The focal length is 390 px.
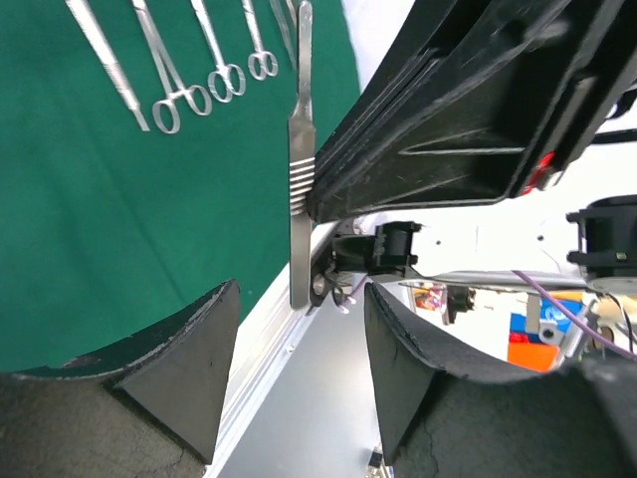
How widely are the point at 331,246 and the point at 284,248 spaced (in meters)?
0.121

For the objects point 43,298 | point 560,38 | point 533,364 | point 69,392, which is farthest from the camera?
point 533,364

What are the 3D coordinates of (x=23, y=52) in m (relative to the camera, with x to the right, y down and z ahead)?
(-0.187, -0.122, 0.247)

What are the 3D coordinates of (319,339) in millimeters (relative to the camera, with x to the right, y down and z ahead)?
(5, 148, 609)

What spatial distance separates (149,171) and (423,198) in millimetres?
263

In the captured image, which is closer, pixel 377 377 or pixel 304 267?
pixel 377 377

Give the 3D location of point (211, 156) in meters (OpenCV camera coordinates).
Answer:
(-0.106, -0.087, 0.394)

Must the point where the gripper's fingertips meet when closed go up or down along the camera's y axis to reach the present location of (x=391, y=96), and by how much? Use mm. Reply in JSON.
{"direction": "up", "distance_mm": 66}

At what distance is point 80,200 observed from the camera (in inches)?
11.03

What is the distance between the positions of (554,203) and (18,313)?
74.6 centimetres

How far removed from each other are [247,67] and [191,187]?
0.164 meters

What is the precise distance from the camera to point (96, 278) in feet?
0.960

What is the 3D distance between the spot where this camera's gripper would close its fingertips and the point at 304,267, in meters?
0.013

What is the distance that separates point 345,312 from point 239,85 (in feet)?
1.352

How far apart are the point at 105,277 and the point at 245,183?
189mm

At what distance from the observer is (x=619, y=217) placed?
0.386m

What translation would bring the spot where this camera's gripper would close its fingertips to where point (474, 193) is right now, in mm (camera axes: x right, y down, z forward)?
(67, -37, 3)

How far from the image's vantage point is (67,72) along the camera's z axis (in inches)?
10.62

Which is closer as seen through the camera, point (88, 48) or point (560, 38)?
point (560, 38)

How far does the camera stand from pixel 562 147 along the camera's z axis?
14.7 cm

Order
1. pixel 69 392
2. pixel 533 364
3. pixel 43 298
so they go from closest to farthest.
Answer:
pixel 69 392 < pixel 43 298 < pixel 533 364

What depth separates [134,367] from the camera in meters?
0.069

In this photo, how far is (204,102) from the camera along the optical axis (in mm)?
382

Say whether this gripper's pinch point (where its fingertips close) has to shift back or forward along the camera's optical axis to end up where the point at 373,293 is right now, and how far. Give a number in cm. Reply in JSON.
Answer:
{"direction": "back", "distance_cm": 1.9}

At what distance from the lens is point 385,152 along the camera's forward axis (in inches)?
5.11

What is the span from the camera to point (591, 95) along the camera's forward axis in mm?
133

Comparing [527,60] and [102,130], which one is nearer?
[527,60]
